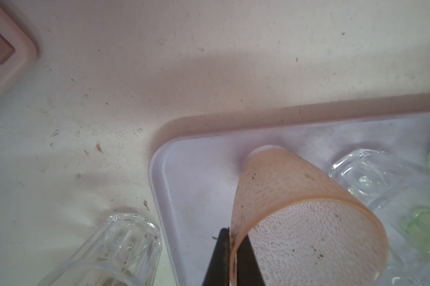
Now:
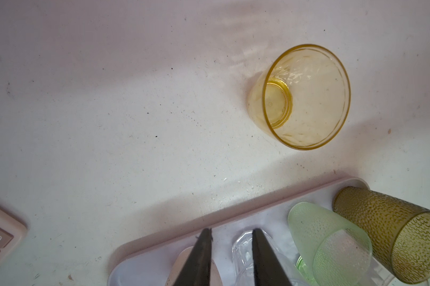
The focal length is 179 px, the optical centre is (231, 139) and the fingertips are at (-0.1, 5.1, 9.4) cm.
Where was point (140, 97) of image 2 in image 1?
out of view
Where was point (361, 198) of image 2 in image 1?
out of view
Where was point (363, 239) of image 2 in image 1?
out of view
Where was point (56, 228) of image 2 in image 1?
[81, 64]
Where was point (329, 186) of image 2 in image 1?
out of view
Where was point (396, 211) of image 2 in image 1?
out of view
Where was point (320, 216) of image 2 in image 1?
out of view
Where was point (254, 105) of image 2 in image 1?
out of view
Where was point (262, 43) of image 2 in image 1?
out of view
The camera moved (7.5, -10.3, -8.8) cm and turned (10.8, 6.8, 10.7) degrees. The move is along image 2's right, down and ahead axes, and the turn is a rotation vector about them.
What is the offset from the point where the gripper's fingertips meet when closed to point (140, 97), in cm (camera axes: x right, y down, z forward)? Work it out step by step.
Match in image 1: out of view, so can't triangulate
Estimated depth: about 20.9 cm
Right of the camera: about -10.6 cm
Down from the camera: about -4.6 cm
From the fingertips = (right, down, depth) - fingertips = (-10.6, -4.6, 20.9) - (-0.1, 5.1, 9.4) = (-10.5, -9.7, 11.5) cm
Between the fingers? no
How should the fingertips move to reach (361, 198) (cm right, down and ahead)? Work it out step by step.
Match in image 1: out of view, so can't triangulate
Estimated depth: about 23.2 cm
Right of the camera: about 16.9 cm
Down from the camera: about 7.3 cm
From the fingertips = (right, down, depth) - fingertips = (16.9, 7.3, 23.2) - (-0.1, 5.1, 9.4) = (17.0, 2.2, 13.8) cm
Between the fingers? no
